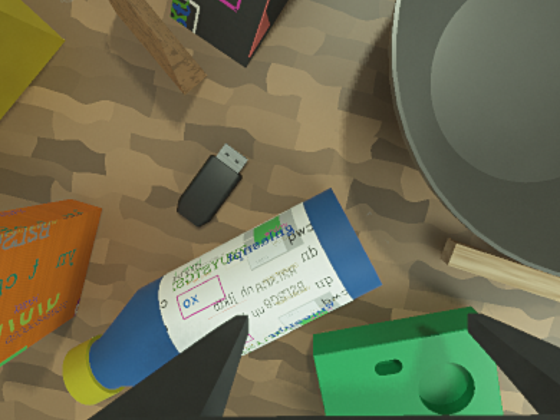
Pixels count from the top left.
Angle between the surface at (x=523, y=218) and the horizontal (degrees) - 58°
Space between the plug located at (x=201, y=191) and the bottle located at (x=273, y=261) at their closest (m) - 0.017m
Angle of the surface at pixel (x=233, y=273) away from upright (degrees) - 54°
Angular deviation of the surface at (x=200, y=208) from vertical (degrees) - 89°
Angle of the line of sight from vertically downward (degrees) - 9°
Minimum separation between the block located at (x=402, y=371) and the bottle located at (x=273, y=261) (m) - 0.019m
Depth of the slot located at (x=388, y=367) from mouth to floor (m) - 0.011m
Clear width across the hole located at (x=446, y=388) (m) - 0.028m
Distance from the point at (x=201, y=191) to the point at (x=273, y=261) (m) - 0.064m
